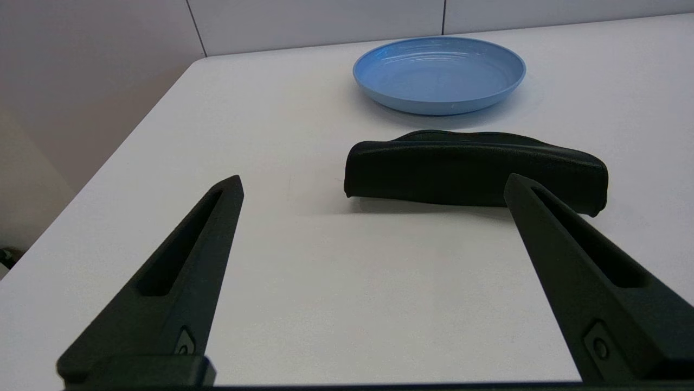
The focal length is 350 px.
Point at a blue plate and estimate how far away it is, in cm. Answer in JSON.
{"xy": [437, 75], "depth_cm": 45.1}
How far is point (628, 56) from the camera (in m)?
0.457
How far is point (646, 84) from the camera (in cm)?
39.7
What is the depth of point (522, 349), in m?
0.190
